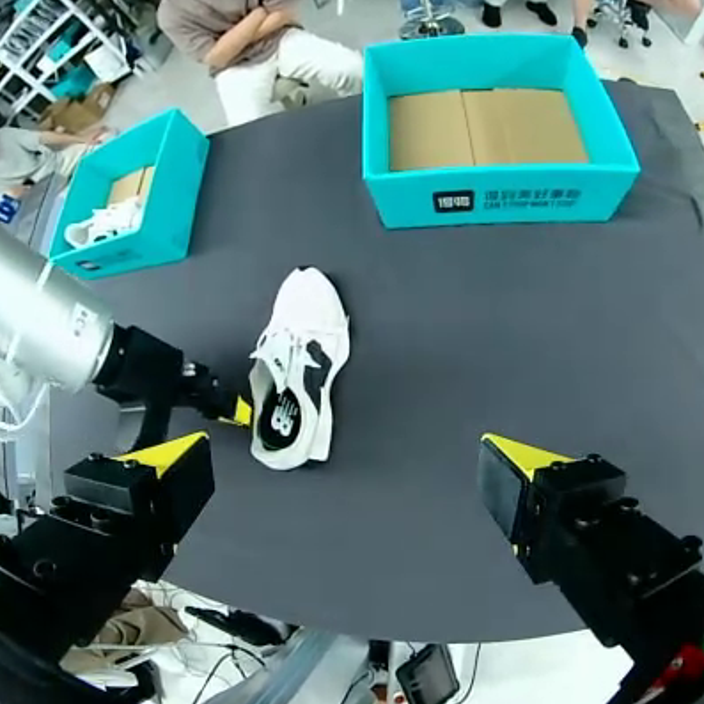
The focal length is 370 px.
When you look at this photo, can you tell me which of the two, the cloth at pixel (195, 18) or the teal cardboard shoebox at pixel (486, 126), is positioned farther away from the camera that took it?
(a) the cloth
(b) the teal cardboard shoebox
a
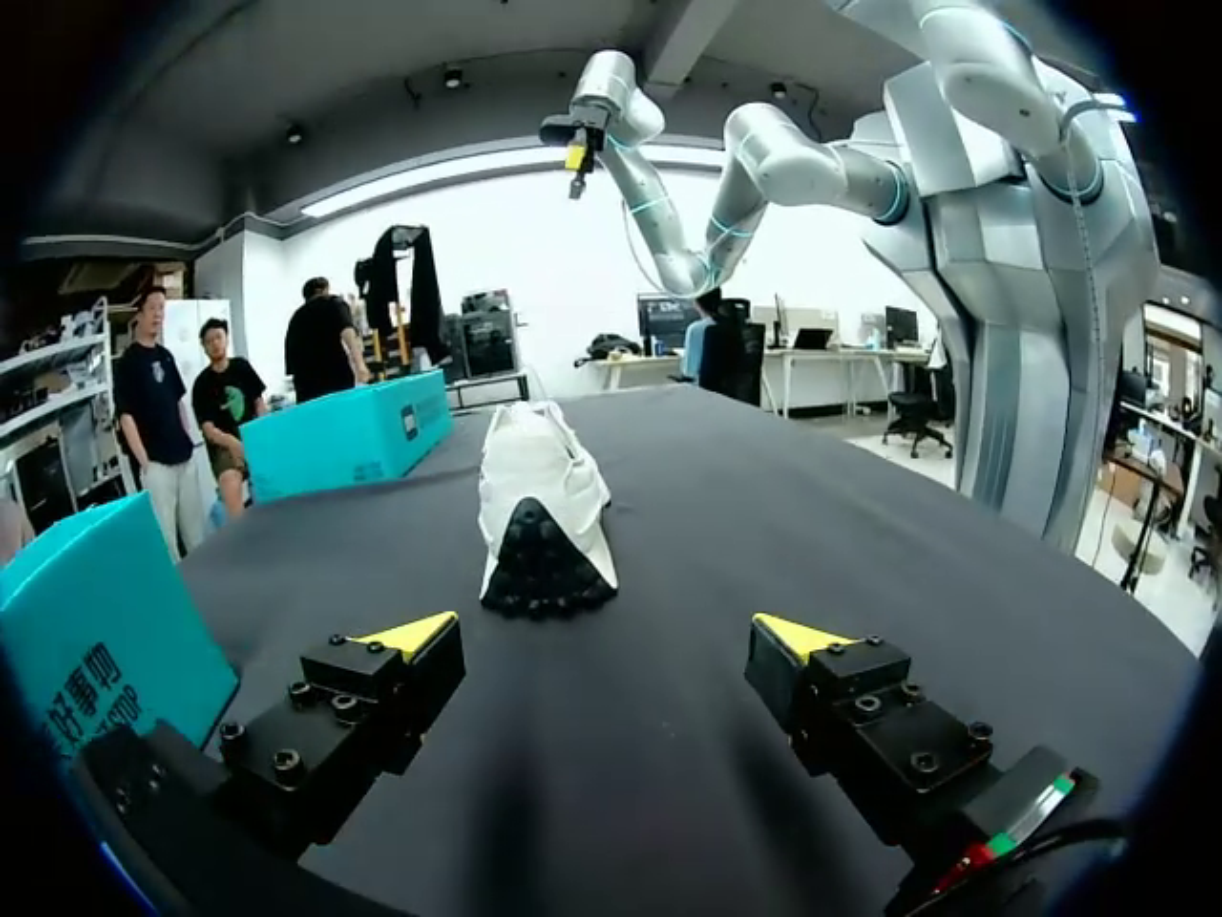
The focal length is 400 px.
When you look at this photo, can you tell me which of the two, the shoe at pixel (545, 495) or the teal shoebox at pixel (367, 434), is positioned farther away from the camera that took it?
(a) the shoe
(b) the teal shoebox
b
